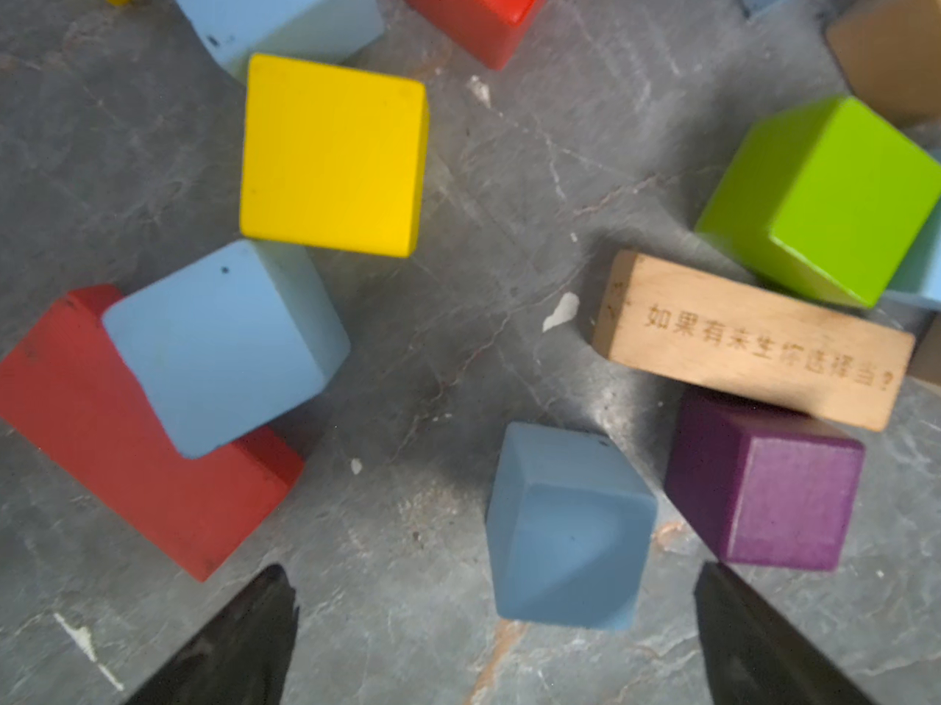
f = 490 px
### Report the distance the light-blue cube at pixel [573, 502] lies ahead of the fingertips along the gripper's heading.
1.0 centimeters.

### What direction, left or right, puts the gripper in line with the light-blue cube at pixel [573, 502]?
Right.

